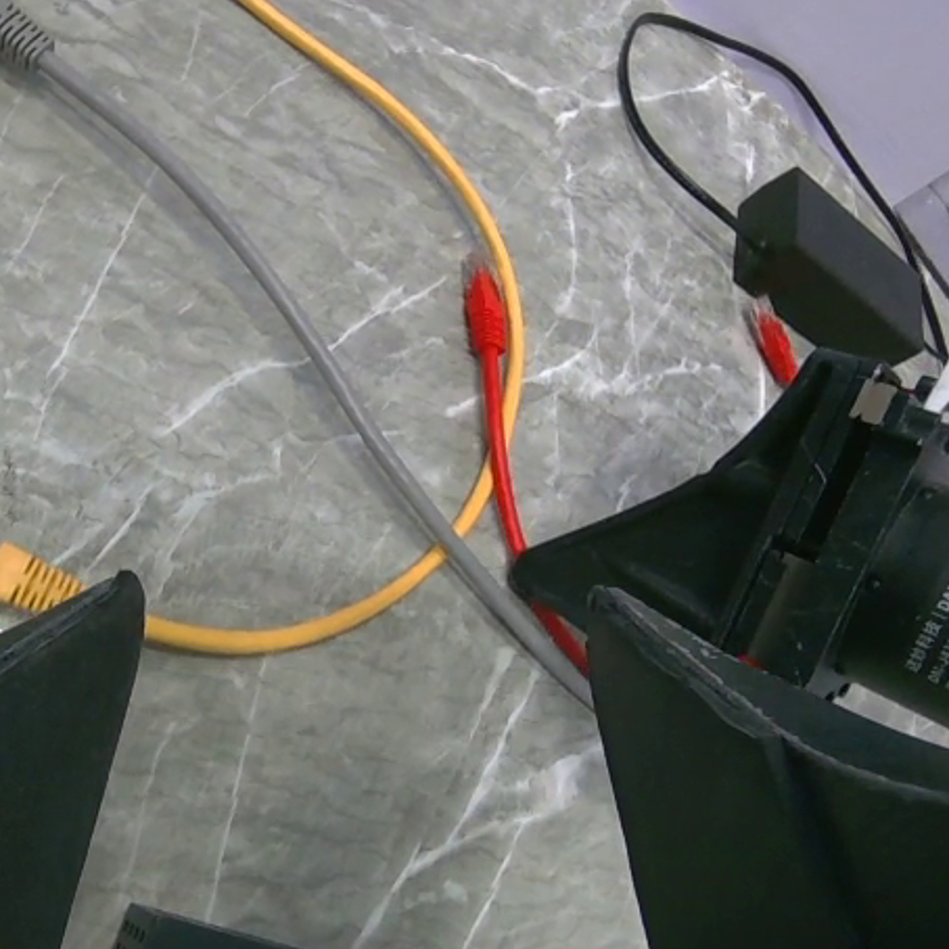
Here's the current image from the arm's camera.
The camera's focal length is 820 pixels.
Operator: If the image were spun half a turn in its own plane, would the yellow plug lie to the left or right of the adapter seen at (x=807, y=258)?
1. right
2. left
Robot: 1.
Operator: Which word, right or left, makes 'the adapter is not to the ___ of the gripper' true from the camera's view?
1. right
2. left
Robot: 2.
Operator: On a centred gripper, which side is a bumper pad against the yellow plug least needed, left or right?
1. right
2. left
Robot: 1.
Operator: Cutting away the image from the top down, is the yellow plug gone before the adapter?
1. yes
2. no
Robot: 2.
